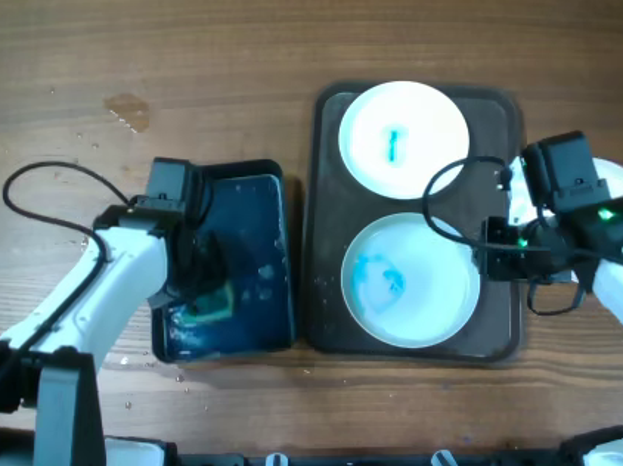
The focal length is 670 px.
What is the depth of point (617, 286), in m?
0.52
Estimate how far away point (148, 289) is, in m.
0.60
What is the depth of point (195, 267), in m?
0.75
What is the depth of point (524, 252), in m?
0.68
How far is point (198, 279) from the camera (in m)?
0.78
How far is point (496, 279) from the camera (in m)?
0.73
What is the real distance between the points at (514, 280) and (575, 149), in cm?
17.0
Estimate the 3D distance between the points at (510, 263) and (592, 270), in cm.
17.0
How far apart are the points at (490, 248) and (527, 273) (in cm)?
4.6
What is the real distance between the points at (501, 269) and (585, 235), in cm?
17.3
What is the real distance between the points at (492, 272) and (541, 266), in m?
0.06
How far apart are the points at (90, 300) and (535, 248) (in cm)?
41.9
